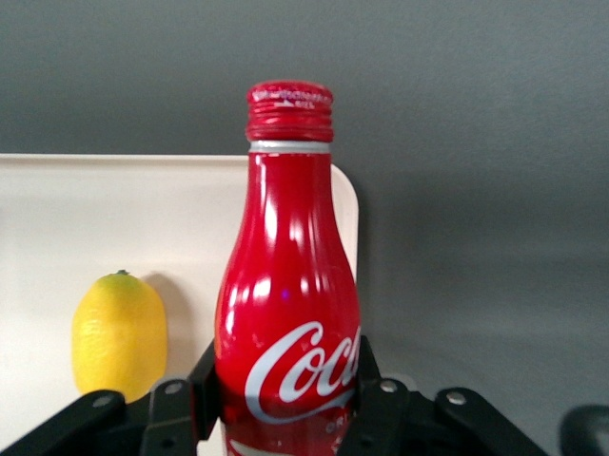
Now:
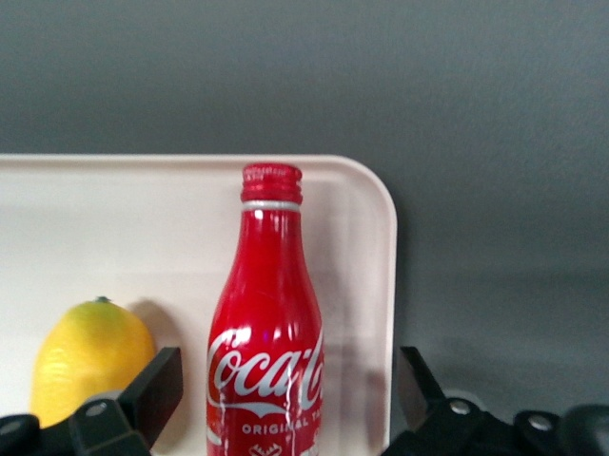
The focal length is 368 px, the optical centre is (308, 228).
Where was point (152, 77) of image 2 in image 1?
[156, 86]
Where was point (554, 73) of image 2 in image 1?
[488, 86]
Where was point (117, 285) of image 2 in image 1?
[132, 262]
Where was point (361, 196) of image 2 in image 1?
hidden
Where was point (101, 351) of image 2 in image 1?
[126, 312]
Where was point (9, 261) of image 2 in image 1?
[38, 244]
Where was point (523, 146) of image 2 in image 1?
[463, 146]
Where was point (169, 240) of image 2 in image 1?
[175, 225]
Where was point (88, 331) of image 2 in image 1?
[115, 296]
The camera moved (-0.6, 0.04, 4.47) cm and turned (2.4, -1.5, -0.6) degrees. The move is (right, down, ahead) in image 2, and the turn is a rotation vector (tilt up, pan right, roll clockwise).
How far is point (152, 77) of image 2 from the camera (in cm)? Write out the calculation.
Match in image 1: (156, 86)
Lens distortion: small
Corrected for the turn = (156, 86) rotated by (-2.4, 1.5, 0.6) degrees = (171, 103)
Disparity in y = 103 - 77 = 26 px
Pixels from centre = 103 - 228 = -125 px
Depth = (focal length · move down - pixels from centre · move ahead) / disparity = (368 · 0.04 - (-125) · 4.47) / 26 = (14.72 - (-558.75)) / 26 = 573.47 / 26 = 22.1 cm
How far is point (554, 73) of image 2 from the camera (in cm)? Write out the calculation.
Match in image 1: (488, 86)
Lens distortion: small
Corrected for the turn = (488, 86) rotated by (-2.4, 1.5, 0.6) degrees = (499, 104)
Disparity in x = 499 - 554 = -55 px
Pixels from centre = 499 - 308 = 191 px
Depth = (focal length · move right - pixels from centre · move ahead) / disparity = (368 · (-0.6) - 191 · 4.47) / (-55) = (-220.8 - 853.77) / (-55) = -1074.57 / (-55) = 19.5 cm
